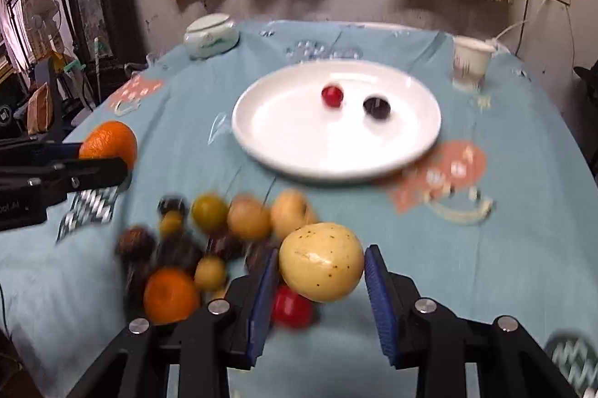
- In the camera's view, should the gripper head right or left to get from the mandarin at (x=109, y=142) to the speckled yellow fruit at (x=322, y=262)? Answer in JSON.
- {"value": "right"}
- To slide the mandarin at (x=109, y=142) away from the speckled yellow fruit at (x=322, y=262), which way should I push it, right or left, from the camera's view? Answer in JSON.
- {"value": "left"}
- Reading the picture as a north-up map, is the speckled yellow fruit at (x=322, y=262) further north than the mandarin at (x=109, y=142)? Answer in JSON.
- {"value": "no"}
